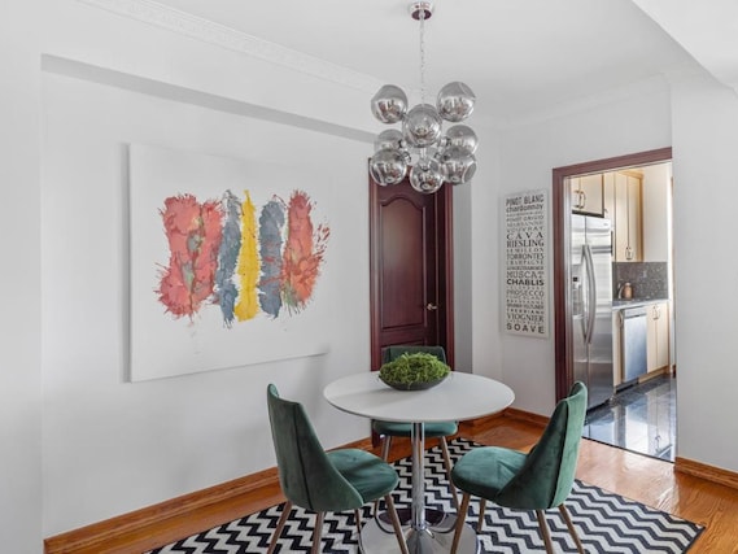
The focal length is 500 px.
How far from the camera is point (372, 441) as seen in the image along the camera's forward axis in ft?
11.5

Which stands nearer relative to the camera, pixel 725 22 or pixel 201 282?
pixel 725 22

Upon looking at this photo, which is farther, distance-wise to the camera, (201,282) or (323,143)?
(323,143)

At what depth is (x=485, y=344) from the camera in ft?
13.5

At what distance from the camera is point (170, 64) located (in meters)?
2.42

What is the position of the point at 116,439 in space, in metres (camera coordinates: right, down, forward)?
(-1.24, 0.80, 2.47)

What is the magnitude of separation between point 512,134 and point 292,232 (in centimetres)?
219

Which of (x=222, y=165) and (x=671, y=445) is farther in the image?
(x=671, y=445)

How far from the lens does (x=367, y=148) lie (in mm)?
3489

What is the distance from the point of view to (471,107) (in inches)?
77.4

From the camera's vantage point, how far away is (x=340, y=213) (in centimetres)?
334

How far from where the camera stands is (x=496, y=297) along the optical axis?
166 inches

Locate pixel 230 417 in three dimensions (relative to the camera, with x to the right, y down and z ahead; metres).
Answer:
(-0.79, 0.80, 2.86)

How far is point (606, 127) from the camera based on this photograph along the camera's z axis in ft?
11.6

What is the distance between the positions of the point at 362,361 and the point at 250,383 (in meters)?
0.85

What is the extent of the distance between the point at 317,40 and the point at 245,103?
51 cm

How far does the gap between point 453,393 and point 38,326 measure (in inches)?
69.8

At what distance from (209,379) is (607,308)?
11.4 feet

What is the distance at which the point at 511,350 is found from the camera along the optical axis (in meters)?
4.19

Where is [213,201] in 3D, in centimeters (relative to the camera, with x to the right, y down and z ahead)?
(-85, -41, 273)

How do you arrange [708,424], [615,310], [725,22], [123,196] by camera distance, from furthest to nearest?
[615,310]
[708,424]
[123,196]
[725,22]

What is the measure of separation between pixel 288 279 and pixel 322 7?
4.87 ft

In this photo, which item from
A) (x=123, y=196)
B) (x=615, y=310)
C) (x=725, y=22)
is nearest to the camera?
(x=725, y=22)
